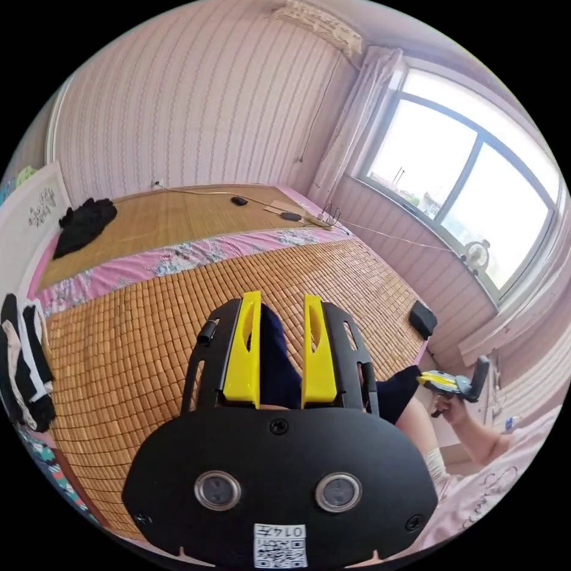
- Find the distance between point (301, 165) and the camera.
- 1760mm
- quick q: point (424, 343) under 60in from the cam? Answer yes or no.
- yes
